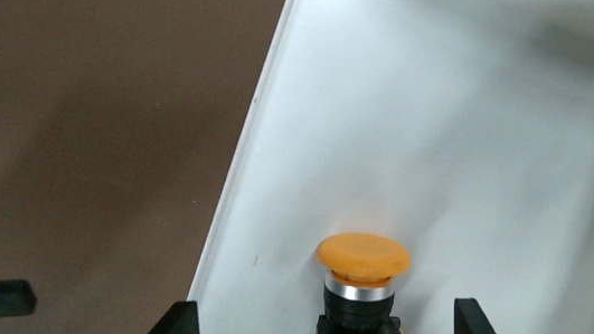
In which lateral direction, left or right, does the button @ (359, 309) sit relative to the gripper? right
